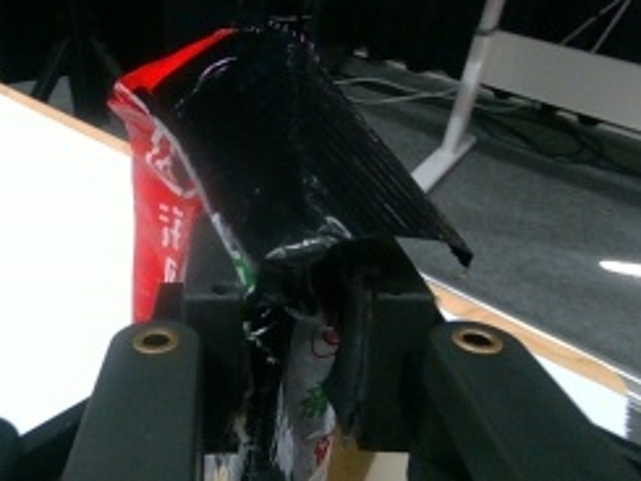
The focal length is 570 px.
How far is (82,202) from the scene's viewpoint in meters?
0.47

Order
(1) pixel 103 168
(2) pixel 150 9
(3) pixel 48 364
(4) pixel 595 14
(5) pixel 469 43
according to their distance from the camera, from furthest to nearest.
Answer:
(5) pixel 469 43, (4) pixel 595 14, (2) pixel 150 9, (1) pixel 103 168, (3) pixel 48 364

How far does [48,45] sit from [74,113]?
20.9 centimetres

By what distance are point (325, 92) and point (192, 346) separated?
6.7cm

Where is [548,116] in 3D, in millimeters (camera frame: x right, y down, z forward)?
(763, -426, 2078)

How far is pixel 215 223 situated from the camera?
0.297ft

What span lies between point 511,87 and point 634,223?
1.609ft

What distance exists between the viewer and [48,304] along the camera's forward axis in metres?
0.38

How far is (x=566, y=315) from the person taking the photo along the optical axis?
4.531 feet

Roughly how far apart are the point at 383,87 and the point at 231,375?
82.52 inches

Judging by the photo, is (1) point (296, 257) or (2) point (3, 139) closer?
(1) point (296, 257)

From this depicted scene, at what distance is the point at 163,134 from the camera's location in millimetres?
112

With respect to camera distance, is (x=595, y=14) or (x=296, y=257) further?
(x=595, y=14)

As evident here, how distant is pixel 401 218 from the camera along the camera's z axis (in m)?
0.09

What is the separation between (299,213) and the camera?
0.09 m

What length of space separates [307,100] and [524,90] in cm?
162.7

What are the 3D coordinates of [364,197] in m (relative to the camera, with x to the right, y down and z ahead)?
(0.007, -0.007, 0.093)

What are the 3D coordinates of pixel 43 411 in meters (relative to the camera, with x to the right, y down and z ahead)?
(-0.162, 0.101, 0.315)

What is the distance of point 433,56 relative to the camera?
2119 millimetres

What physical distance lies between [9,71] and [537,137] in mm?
1640

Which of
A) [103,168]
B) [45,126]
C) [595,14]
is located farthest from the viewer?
[595,14]

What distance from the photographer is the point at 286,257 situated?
0.08 meters

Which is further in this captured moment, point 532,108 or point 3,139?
point 532,108
